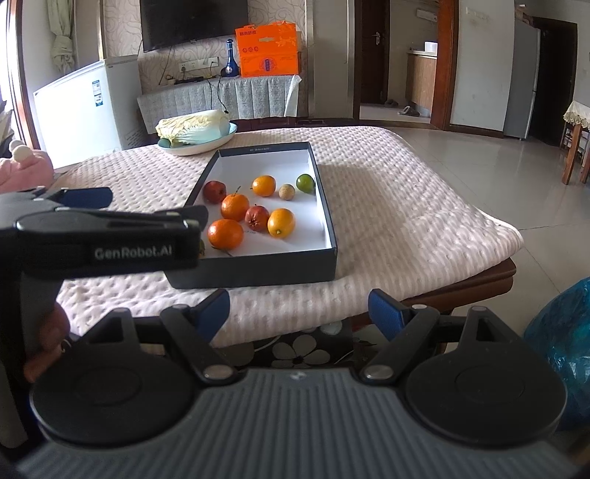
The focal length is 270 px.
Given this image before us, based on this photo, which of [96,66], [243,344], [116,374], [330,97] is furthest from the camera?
[330,97]

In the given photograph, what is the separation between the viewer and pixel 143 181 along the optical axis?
1.592ft

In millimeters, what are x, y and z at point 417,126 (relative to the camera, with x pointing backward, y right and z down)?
(-2461, 1199, -1009)

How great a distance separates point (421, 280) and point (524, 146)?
3378mm

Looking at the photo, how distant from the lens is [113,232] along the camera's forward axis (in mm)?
93

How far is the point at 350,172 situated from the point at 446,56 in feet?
8.144

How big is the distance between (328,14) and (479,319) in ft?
7.783

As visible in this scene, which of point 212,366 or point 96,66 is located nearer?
point 212,366

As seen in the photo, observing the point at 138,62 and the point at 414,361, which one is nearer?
the point at 414,361

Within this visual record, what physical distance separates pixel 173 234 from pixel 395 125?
8.929 ft

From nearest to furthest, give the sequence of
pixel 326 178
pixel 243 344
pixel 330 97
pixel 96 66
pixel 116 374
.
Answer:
pixel 116 374, pixel 243 344, pixel 326 178, pixel 96 66, pixel 330 97

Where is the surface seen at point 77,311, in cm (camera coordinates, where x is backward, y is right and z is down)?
(-21.9, -24.5, 9.5)

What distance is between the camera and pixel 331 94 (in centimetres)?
210.5

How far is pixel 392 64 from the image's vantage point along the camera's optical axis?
116.62 inches

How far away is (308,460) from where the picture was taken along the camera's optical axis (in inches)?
1.28

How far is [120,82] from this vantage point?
1.480 m

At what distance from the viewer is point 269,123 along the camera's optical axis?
186.5 cm

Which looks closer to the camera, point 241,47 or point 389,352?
point 389,352

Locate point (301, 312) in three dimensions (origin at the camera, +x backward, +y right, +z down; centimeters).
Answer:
(-23.4, 0.2, 7.6)

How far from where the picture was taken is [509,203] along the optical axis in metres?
1.324

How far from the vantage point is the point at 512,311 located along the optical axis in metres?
0.732

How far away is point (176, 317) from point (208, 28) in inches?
91.62

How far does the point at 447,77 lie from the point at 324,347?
2.739 m
